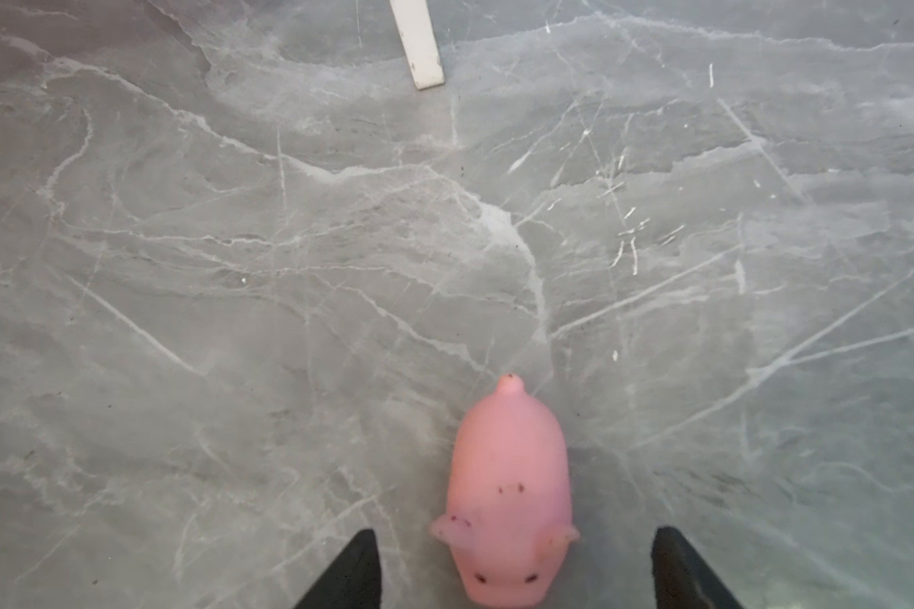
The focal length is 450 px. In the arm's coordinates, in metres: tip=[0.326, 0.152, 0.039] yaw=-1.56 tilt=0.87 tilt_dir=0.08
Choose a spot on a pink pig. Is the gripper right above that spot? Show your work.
Pink pig: pixel (507, 502)
Going straight down, the gripper lands at: (512, 546)
Gap right in the picture: about -0.001 m
Gap up in the picture: about 0.008 m
Picture right, in the arm's axes = (cos(yaw), sin(yaw)) = (cos(-1.56), sin(-1.56)) = (0.011, -1.000)
Picture up, in the arm's axes = (-sin(yaw), cos(yaw)) = (1.000, 0.011)
Move = gap right * picture right + gap up * picture up = -0.001 * (0.011, -1.000) + 0.008 * (1.000, 0.011) = (0.008, 0.001) m
Goal = tip + move = (0.326, 0.152) + (0.008, 0.001) = (0.334, 0.153) m
Distance to move = sqrt(0.008^2 + 0.001^2) = 0.008 m
Lined up (within 0.02 m)? 0.008 < 0.02, so yes
